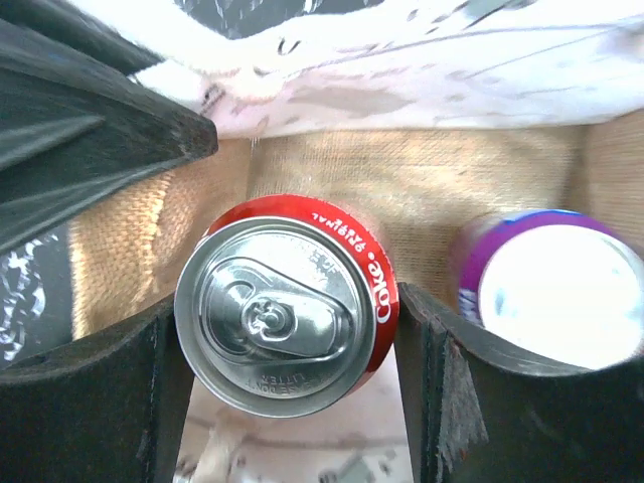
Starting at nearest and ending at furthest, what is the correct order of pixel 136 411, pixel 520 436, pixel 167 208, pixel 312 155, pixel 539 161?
pixel 520 436
pixel 136 411
pixel 167 208
pixel 539 161
pixel 312 155

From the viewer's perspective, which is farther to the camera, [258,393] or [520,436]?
[258,393]

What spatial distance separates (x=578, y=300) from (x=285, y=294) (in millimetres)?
107

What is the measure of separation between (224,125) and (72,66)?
71 mm

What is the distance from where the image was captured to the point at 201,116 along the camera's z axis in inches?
4.98

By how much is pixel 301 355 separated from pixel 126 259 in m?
0.082

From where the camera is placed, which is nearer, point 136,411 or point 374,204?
point 136,411

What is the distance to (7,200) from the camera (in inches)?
4.13

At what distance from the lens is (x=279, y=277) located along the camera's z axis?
0.337 ft

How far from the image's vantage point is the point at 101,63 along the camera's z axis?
101 millimetres

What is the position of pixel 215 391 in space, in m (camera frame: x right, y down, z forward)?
(-0.028, 0.039, 0.104)

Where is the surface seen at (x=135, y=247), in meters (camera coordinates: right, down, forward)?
(-0.070, 0.001, 0.148)

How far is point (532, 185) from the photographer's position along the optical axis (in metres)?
0.245

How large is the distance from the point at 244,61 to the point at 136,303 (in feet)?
0.327

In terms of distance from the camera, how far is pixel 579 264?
0.139m

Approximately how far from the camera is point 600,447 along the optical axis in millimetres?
49

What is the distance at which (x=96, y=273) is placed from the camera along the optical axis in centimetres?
13.3
